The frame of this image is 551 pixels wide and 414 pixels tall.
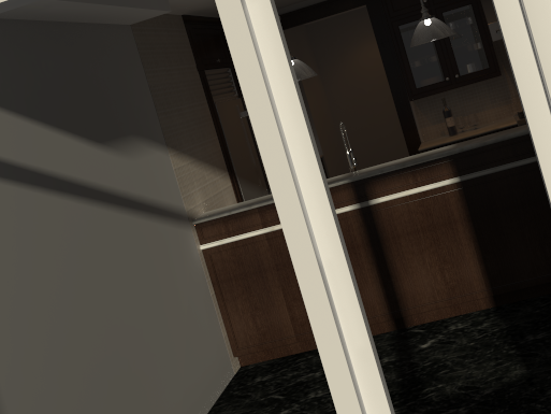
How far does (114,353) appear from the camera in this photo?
4.93 m

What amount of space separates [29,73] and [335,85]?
340 inches

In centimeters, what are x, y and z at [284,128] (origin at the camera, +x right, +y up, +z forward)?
(2, 21, 249)

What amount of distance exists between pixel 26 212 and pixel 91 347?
30.2 inches

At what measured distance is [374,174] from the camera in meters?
6.26

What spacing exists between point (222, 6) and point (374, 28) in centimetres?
716

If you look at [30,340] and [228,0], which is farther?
[30,340]

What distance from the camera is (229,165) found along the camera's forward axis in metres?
7.78

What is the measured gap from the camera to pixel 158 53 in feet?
22.2

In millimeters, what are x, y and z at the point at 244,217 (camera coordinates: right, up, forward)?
(-212, -70, 6516)

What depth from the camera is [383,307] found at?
6.42 metres

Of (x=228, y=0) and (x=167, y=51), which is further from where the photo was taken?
(x=167, y=51)

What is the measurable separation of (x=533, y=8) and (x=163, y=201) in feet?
13.5

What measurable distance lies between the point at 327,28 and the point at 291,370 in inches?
297

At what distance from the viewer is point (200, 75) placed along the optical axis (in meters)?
7.61

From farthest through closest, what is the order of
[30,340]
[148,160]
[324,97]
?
[324,97] → [148,160] → [30,340]

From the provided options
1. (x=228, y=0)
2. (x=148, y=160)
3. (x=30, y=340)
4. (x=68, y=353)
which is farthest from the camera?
(x=148, y=160)

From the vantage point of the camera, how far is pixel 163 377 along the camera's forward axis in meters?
5.45

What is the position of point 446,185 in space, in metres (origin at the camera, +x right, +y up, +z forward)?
(1.12, 0.14, 6.19)

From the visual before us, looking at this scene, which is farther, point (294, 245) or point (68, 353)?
point (68, 353)

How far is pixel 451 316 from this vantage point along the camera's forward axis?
6.42 metres

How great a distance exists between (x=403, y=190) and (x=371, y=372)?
379cm

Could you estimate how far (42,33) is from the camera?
5.02 m
